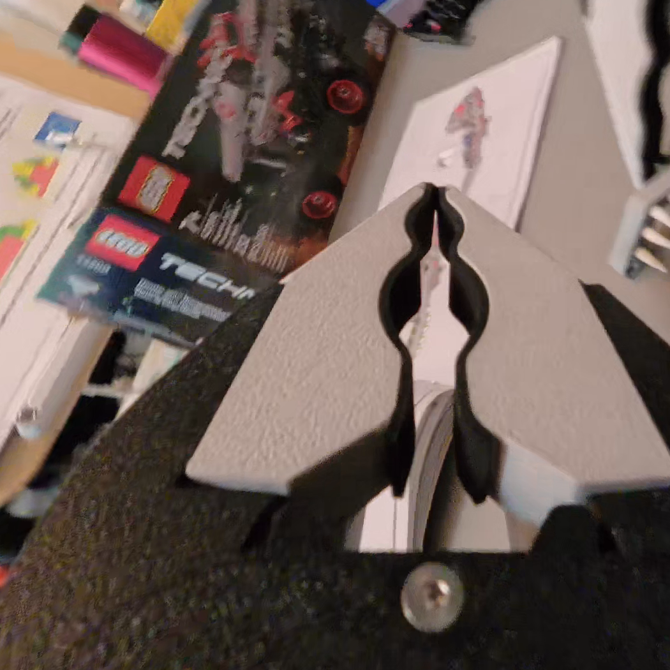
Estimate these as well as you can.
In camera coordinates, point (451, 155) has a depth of 28.7 centimeters.
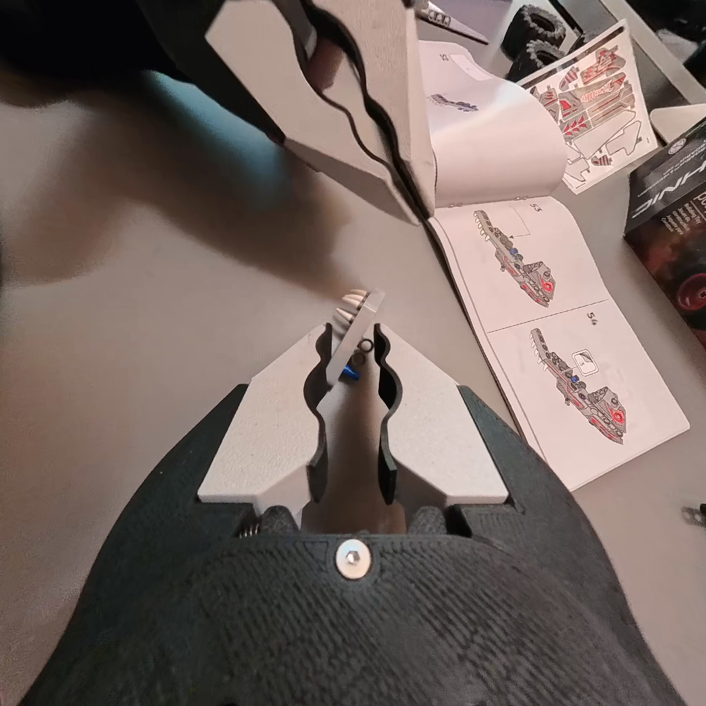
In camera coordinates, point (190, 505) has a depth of 6.1 centimeters.
